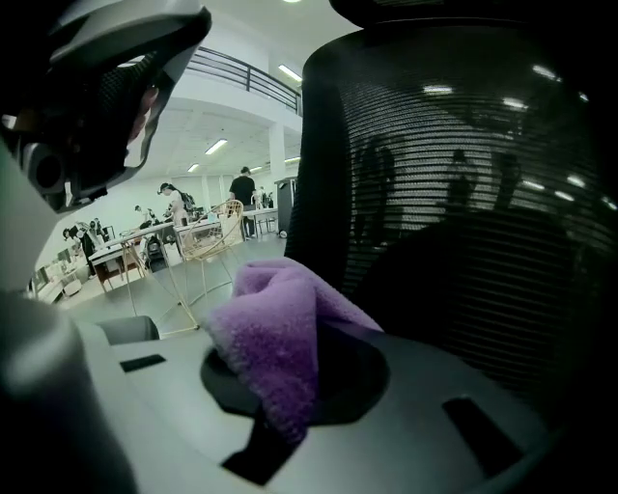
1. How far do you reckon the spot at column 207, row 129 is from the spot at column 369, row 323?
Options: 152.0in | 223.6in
152.0in
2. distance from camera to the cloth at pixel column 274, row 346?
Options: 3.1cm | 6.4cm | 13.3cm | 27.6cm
6.4cm
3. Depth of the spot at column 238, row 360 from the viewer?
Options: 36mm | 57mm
57mm
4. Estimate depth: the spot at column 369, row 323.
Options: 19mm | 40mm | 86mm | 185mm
86mm
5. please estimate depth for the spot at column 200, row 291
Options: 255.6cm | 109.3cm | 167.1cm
109.3cm
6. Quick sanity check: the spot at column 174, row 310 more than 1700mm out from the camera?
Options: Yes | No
No
